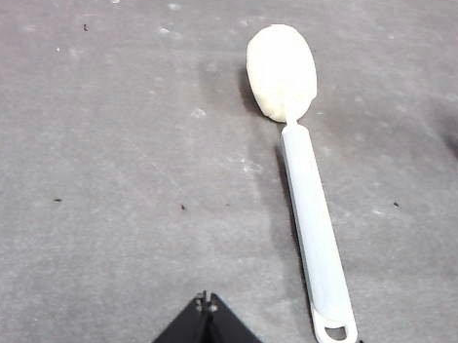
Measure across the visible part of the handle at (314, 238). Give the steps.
Physical size ≈ 1.9 cm
Edges: (299, 242), (333, 234)
Size in the image = sqrt((333 - 299)^2 + (242 - 234)^2) = 35 px
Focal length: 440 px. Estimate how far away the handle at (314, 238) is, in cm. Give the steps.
Distance = focal length * physical size / size in the image = 440 * 1.9 / 35 = 23.9 cm
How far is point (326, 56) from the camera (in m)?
0.467
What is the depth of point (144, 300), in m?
0.216
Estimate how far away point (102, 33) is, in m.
0.425
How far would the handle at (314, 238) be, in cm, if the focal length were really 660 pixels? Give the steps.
Distance = focal length * physical size / size in the image = 660 * 1.9 / 35 = 35.8 cm
